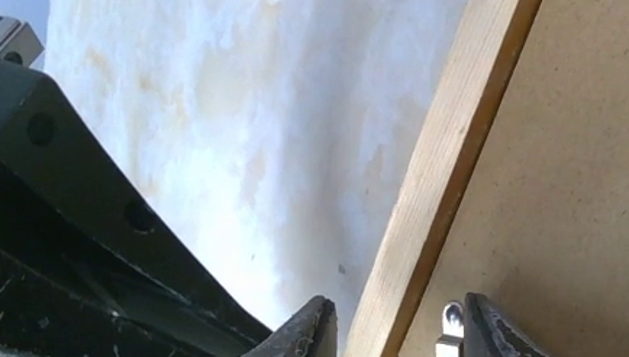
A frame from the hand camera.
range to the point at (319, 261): 23 cm
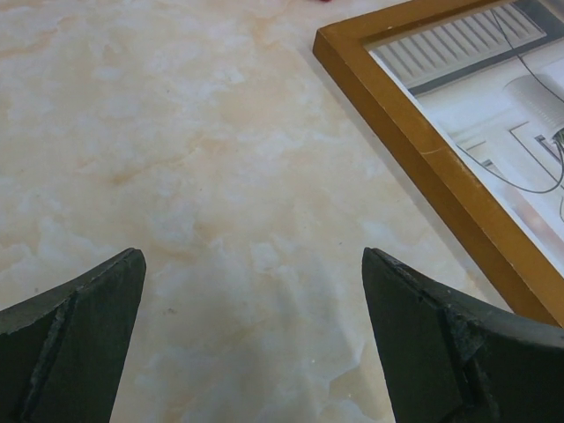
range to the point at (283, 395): 17 cm
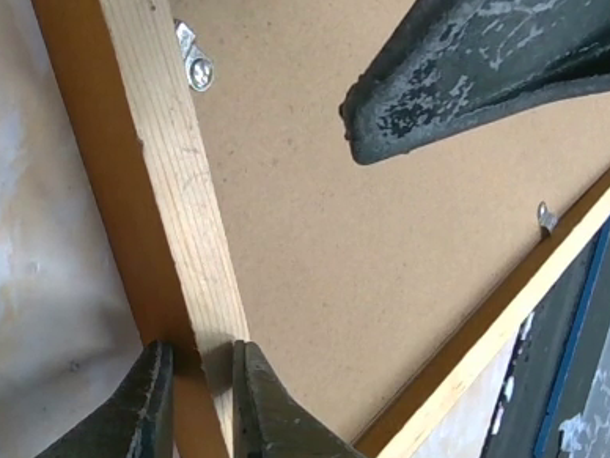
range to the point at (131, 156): 12 cm
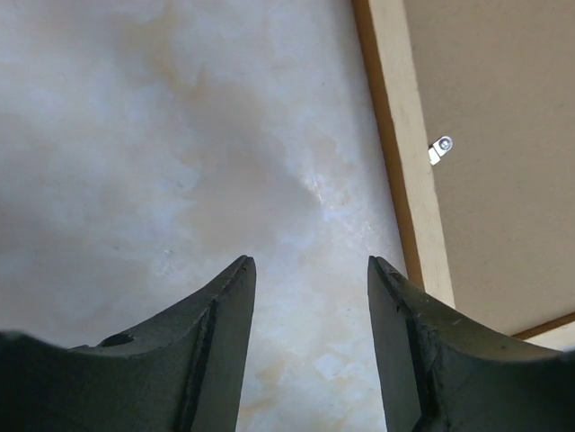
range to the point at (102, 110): 17 cm
